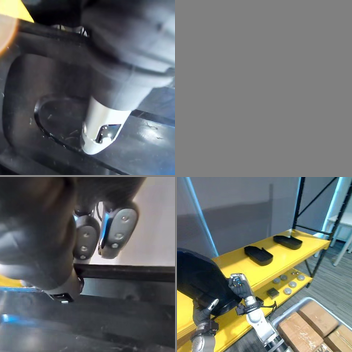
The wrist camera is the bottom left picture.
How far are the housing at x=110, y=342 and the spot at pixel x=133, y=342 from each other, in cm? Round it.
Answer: 2 centimetres
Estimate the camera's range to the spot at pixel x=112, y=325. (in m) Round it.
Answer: 0.14 metres
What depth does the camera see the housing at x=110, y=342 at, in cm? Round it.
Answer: 14 centimetres
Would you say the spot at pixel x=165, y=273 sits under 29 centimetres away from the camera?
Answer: Yep
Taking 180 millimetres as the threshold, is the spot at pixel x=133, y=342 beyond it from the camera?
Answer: Nope
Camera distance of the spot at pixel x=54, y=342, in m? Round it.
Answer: 0.17 metres
